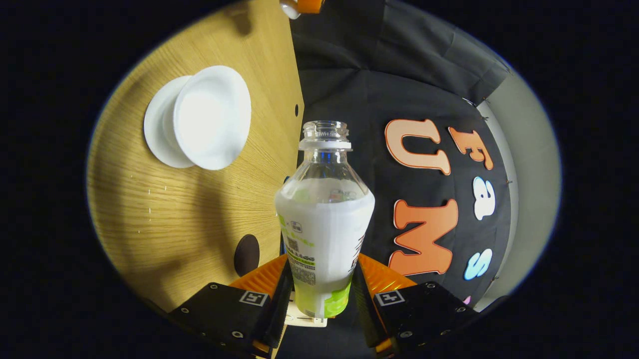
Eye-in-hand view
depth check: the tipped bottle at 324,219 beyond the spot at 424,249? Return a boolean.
False
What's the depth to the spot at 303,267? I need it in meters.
About 0.088 meters from the camera.
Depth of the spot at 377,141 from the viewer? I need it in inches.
It's 22.6 inches away.
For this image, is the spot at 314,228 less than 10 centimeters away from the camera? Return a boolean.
True
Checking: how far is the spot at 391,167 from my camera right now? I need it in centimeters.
Depth: 54.2 centimeters.
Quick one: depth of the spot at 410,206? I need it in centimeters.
Close to 48.7 centimeters.
